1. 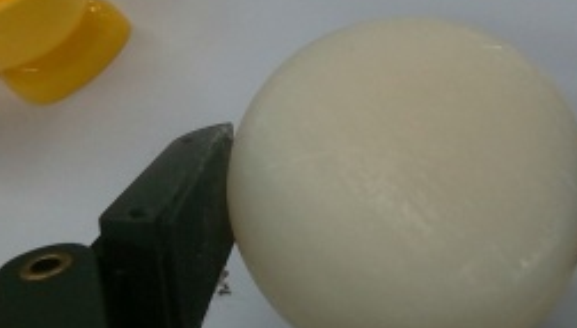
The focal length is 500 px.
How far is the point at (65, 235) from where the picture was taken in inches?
7.1

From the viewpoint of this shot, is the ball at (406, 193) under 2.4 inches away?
no

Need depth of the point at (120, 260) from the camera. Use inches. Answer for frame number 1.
2.8

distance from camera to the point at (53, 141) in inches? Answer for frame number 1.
8.0

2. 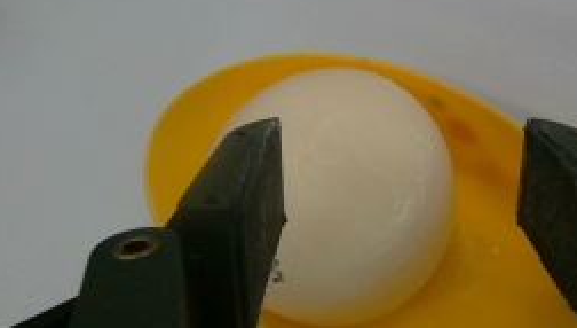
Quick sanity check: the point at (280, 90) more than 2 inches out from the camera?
yes

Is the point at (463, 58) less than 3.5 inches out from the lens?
no

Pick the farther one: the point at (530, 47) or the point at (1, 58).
point at (1, 58)

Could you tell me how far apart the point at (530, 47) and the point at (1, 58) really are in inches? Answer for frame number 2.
11.4

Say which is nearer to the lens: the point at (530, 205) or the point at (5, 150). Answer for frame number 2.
point at (530, 205)

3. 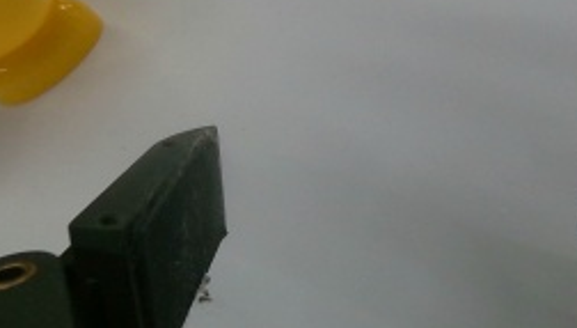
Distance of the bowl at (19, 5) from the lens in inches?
6.6

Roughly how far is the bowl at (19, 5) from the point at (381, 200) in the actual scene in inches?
5.1

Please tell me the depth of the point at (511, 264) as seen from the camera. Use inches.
4.9

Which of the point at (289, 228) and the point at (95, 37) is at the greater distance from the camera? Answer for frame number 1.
point at (95, 37)

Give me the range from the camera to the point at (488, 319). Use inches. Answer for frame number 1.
2.8

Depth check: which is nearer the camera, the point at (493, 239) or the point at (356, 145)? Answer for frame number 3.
point at (493, 239)

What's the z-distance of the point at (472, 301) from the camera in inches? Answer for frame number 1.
2.8

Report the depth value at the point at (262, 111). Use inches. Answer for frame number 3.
6.8

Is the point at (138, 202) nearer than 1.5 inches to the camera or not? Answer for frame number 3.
no

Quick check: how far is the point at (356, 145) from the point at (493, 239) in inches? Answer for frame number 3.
2.0

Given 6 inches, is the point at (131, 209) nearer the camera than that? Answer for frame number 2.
no

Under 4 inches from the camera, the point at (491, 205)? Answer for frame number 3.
no

